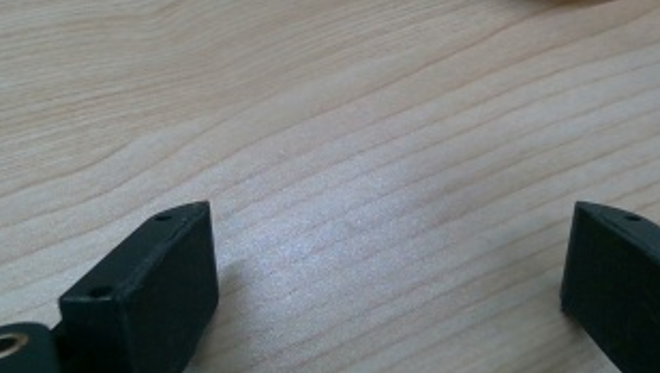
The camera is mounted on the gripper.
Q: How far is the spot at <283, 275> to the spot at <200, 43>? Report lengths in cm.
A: Approximately 7.9 centimetres.
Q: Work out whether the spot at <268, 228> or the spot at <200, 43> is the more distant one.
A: The spot at <200, 43> is further.
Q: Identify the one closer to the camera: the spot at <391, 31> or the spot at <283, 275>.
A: The closer one is the spot at <283, 275>.
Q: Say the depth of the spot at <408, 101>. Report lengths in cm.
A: About 13.0 centimetres.
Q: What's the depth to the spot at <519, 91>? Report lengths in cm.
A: About 13.1 centimetres.
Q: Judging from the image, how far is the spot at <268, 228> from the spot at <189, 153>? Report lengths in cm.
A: I get 3.1 centimetres.
